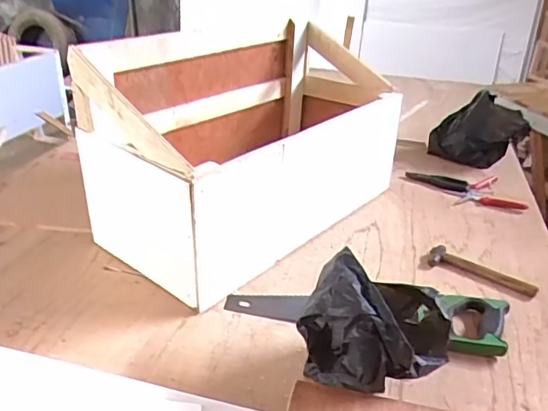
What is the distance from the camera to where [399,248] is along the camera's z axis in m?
0.911

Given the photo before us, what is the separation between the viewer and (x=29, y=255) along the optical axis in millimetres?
872

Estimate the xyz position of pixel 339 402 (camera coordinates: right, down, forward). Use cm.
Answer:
(7.4, 22.2, 56.3)

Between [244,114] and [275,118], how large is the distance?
12.7 centimetres

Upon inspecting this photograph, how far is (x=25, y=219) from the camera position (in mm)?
952

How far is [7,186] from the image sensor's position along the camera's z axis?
1.055m

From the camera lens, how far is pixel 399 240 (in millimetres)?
940

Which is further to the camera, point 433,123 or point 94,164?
point 433,123

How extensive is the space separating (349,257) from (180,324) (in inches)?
11.05

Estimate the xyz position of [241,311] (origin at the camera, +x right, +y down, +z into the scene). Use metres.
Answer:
(-0.050, 0.164, 0.771)

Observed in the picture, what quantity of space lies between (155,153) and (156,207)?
94 mm

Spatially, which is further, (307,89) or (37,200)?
(307,89)

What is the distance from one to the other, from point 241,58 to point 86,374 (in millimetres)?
699

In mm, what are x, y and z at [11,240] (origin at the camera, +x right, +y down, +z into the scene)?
(-476, 63, 905)

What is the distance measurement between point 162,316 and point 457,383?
428mm

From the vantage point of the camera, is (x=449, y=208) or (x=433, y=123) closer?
(x=449, y=208)

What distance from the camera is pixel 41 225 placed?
0.938 meters

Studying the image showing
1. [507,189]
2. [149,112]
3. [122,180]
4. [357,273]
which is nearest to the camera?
[357,273]

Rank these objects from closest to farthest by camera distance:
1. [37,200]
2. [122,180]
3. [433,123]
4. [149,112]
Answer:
1. [122,180]
2. [149,112]
3. [37,200]
4. [433,123]

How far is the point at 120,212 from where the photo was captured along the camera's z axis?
32.25 inches

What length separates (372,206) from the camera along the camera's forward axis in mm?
1068

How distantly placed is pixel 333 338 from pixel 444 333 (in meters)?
0.158

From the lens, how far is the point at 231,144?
1.082 meters
